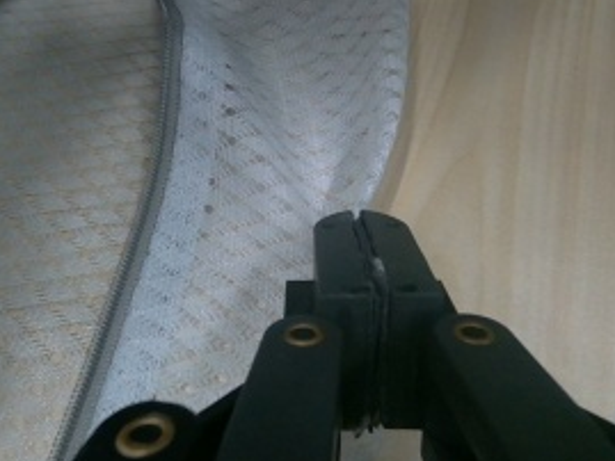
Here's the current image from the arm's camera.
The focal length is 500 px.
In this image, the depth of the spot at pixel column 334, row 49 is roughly 13 centimetres.
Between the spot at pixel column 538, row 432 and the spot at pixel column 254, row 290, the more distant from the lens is the spot at pixel column 254, row 290.
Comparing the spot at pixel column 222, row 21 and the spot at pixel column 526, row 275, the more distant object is the spot at pixel column 222, row 21.
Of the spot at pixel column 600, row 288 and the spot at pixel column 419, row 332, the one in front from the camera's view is the spot at pixel column 419, row 332.
